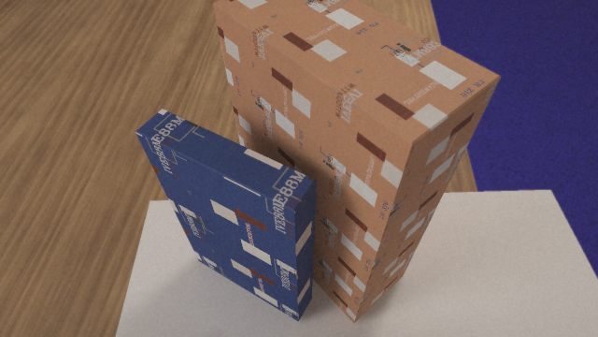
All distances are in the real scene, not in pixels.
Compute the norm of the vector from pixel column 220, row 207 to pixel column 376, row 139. 4 in.
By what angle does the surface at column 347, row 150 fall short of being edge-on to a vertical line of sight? 0 degrees.
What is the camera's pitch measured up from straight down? 38 degrees.
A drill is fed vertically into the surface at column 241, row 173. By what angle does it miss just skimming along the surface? 90 degrees.
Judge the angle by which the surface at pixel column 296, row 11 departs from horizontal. 0 degrees.
